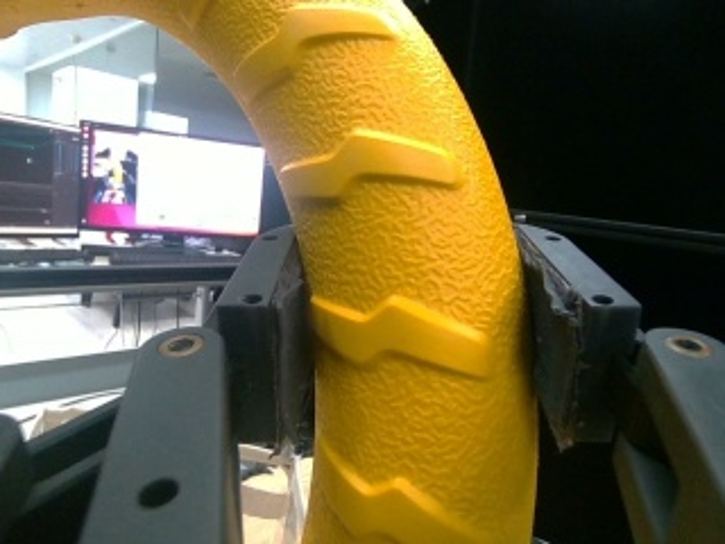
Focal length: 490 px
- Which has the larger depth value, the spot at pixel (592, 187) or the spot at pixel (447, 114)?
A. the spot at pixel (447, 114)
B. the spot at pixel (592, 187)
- B
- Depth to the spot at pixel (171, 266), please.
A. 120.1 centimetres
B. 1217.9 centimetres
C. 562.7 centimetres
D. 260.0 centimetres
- A
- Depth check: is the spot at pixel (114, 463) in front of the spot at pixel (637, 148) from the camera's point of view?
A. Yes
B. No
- A
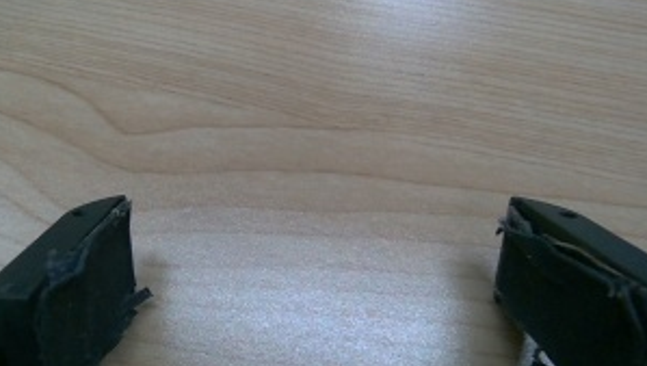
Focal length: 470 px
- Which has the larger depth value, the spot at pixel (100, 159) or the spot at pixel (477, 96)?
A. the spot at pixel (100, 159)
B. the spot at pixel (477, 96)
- B
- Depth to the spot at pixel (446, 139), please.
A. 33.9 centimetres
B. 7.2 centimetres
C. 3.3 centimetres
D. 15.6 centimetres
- D
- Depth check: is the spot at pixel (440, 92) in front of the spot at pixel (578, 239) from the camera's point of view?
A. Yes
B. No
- B
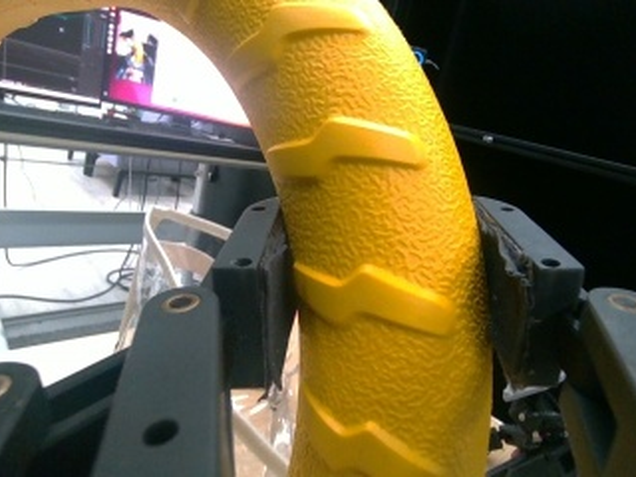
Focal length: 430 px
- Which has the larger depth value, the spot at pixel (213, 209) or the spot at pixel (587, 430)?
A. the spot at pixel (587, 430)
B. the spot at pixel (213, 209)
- B
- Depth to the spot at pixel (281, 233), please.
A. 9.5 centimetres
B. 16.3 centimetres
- A
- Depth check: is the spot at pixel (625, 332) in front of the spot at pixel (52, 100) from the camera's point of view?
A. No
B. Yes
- B
